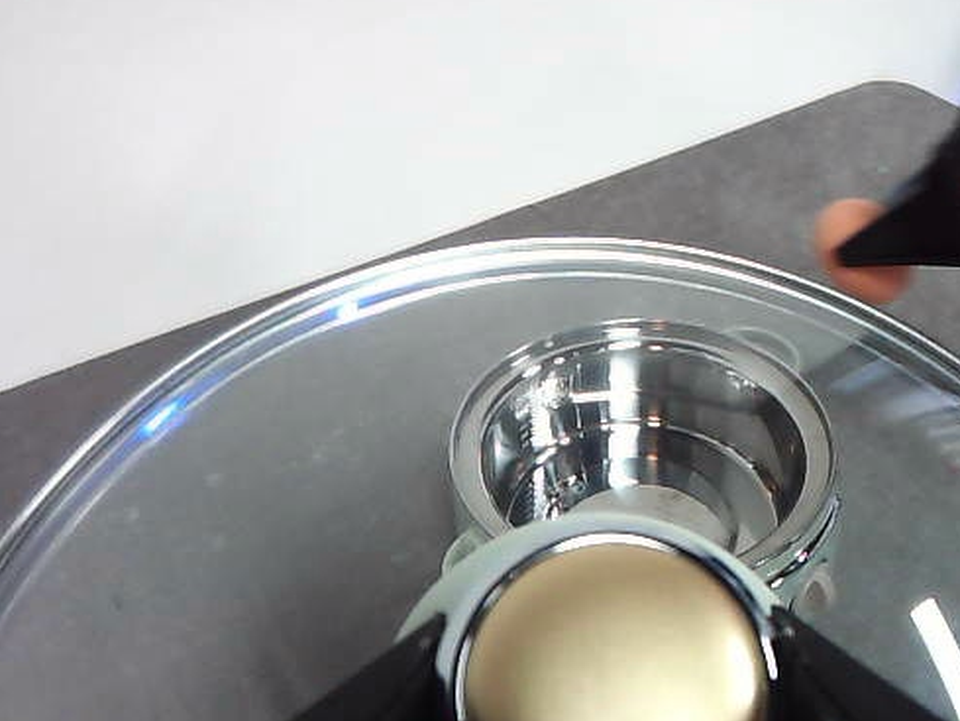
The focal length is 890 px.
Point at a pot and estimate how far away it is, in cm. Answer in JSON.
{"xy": [644, 448], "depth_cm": 60.6}
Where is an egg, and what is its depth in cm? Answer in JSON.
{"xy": [845, 224], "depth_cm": 47.0}
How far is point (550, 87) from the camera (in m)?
0.888
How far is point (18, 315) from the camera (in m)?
0.734
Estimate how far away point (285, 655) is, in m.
0.594
